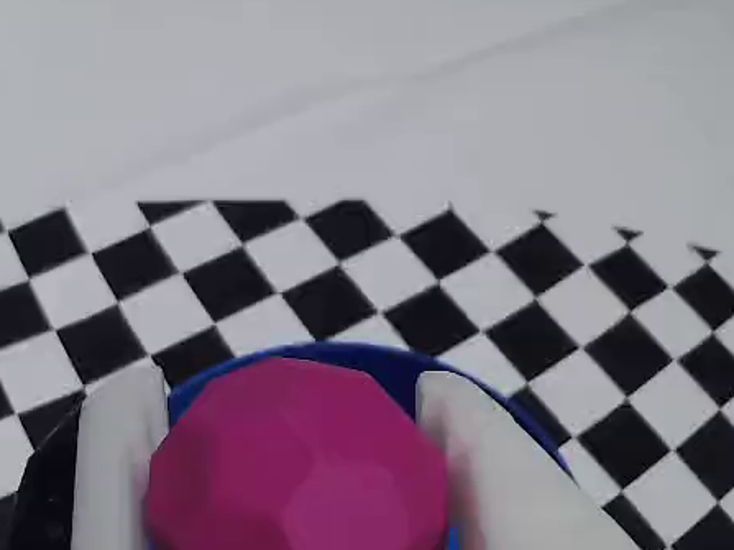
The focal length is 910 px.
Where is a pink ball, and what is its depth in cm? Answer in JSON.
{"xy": [296, 498], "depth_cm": 8.3}
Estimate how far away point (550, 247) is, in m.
0.260
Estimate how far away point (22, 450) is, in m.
0.209
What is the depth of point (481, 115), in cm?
29.6
